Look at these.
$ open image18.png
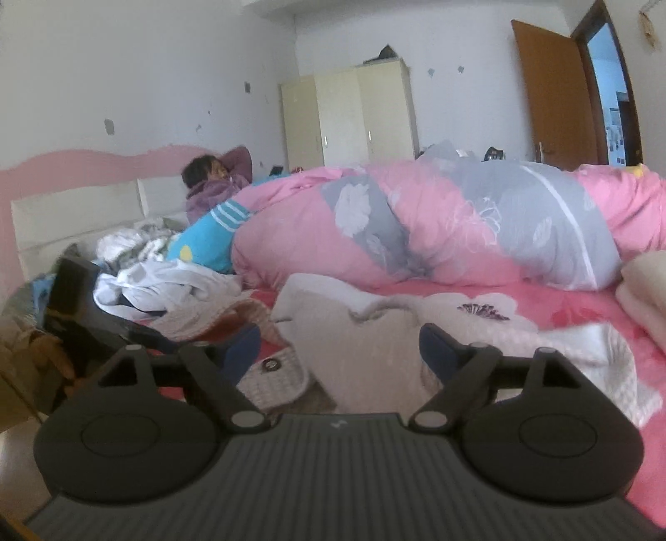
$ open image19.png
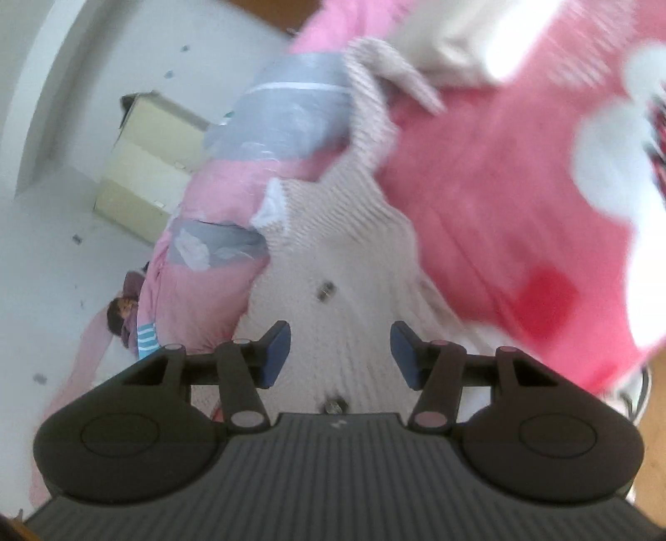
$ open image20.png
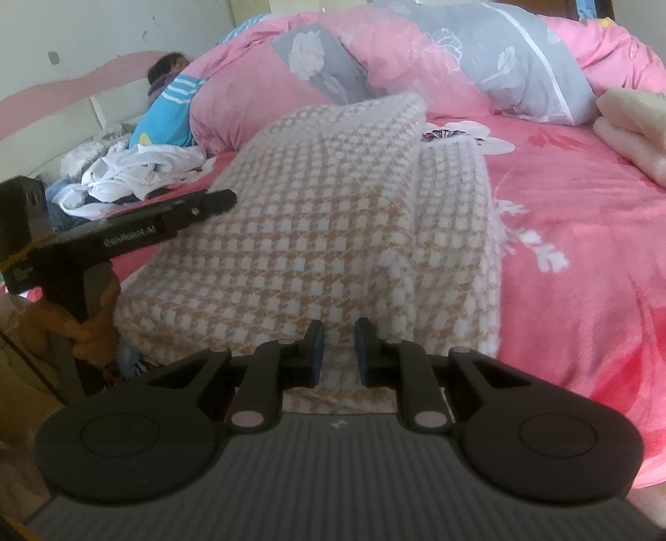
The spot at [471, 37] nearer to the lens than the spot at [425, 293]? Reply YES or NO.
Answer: NO
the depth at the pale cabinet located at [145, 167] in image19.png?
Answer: 221.2 cm
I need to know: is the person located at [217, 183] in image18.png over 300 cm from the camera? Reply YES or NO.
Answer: NO
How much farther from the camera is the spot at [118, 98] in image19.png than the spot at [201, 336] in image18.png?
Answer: 149.4 cm
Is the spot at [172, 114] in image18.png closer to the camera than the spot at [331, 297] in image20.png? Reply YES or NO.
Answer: NO
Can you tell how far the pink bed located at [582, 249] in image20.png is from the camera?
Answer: 18.9 cm
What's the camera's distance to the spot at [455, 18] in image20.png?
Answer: 45.9 cm
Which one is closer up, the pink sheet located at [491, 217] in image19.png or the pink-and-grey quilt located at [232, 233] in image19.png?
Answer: the pink sheet
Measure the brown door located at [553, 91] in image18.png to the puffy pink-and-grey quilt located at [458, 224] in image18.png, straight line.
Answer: 223.8 cm
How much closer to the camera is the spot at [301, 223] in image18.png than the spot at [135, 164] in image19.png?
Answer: 147.3 cm
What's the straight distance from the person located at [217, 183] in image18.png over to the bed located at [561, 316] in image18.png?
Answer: 147.9 cm
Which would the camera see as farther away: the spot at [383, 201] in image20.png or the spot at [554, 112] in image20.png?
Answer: the spot at [554, 112] in image20.png
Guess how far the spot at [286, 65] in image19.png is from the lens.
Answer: 50.1 cm
